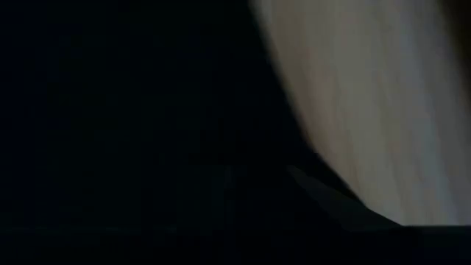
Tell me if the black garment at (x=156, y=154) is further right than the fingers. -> no
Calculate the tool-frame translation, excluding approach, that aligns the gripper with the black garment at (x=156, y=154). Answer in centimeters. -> Shift 7.0 centimeters to the left and 2.0 centimeters down.
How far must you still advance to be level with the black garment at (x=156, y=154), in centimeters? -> 6.4 centimeters in the pointing direction.
